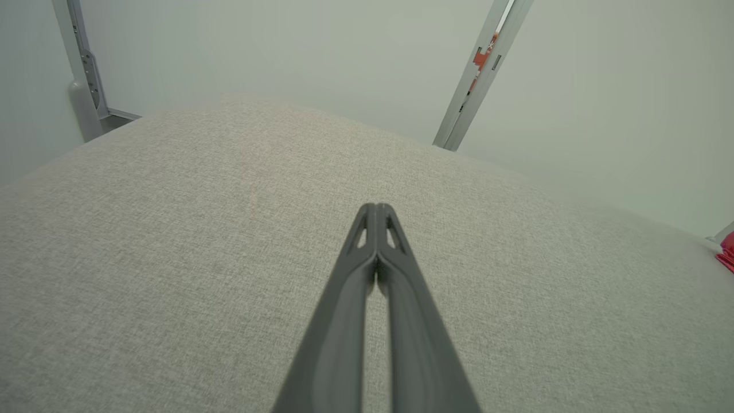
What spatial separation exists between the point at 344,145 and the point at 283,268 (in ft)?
0.658

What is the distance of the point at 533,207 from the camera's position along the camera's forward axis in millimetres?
357

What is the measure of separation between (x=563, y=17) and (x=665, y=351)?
654 millimetres

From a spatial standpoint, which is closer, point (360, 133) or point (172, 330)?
point (172, 330)

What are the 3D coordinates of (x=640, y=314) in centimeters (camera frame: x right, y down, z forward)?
(25.7, 11.0, 25.2)

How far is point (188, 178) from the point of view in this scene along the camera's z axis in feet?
0.825

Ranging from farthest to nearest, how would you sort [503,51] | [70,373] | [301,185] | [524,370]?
[503,51] → [301,185] → [524,370] → [70,373]

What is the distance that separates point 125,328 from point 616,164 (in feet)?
3.390

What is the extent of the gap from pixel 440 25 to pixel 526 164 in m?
0.439

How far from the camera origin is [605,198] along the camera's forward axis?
2.666 ft

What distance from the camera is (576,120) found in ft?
2.295

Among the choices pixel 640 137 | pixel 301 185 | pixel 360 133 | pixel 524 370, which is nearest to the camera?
pixel 524 370

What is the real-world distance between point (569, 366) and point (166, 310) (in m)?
0.274

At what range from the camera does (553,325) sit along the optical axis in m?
0.218

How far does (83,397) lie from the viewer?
128 millimetres

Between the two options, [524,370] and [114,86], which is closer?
[524,370]

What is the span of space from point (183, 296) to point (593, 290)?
0.343m

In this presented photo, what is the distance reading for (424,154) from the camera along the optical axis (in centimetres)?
41.0

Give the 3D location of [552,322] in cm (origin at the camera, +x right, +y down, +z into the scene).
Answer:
(14.9, 10.0, 22.1)

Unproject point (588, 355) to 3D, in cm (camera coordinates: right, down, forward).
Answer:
(16.8, 12.1, 20.6)

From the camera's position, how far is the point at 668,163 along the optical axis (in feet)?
2.411

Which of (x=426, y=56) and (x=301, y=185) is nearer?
(x=301, y=185)

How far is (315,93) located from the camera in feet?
2.412
